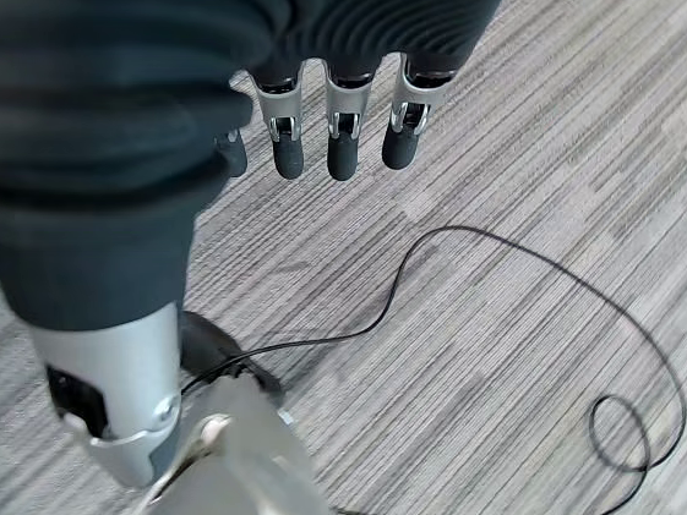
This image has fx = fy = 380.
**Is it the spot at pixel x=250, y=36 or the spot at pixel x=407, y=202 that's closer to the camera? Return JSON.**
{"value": "spot at pixel x=250, y=36"}

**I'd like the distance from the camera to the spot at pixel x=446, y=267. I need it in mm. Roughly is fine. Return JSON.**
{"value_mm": 587}

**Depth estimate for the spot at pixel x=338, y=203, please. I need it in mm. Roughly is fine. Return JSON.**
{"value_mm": 558}

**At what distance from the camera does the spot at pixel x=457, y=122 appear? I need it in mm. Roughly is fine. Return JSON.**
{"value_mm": 628}

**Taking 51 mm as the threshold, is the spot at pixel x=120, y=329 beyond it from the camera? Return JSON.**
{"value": true}

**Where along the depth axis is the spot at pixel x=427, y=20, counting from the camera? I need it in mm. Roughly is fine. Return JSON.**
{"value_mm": 84}

